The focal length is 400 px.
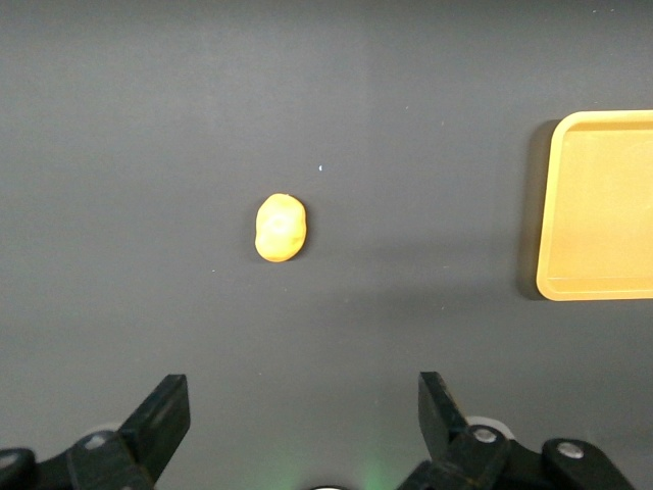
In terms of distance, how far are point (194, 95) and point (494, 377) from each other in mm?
618

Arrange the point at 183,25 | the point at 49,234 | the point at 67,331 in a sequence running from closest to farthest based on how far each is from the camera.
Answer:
the point at 183,25
the point at 49,234
the point at 67,331

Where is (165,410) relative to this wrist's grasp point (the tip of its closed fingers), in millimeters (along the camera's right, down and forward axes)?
(-44, -9, -35)

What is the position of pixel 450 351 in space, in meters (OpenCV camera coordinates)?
(0.191, 0.162, 0.623)

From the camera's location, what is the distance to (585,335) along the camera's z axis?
61.8cm

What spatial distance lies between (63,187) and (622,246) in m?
0.815

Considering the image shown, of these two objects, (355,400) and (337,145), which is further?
(355,400)

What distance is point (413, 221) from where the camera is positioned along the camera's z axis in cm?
57.3

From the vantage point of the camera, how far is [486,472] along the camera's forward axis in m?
0.091

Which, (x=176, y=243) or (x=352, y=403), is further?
(x=352, y=403)

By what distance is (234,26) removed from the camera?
50.9cm

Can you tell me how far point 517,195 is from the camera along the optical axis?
0.564 m

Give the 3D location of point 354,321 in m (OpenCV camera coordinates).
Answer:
(0.038, 0.110, 0.610)

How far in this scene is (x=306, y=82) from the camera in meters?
0.526

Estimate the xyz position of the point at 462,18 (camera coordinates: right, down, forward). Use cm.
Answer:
(17.2, -29.9, 50.8)

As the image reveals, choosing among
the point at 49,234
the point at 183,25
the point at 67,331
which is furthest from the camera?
the point at 67,331

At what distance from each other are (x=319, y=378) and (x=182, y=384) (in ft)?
1.683

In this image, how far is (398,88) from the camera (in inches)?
20.81

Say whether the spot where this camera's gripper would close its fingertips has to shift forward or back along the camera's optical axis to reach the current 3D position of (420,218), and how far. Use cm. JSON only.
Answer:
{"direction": "forward", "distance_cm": 40.8}

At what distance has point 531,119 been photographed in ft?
1.767

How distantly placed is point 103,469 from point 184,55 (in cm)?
54.2

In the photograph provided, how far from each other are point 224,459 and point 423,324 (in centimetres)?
41.0

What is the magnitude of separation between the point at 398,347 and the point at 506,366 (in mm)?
179

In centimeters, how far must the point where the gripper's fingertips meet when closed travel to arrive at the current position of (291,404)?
52.0

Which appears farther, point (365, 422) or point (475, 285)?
point (365, 422)

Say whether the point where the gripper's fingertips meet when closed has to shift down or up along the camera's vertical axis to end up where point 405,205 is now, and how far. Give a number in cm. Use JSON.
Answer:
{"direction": "up", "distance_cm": 12.5}

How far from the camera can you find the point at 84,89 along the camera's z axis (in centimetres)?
52.6
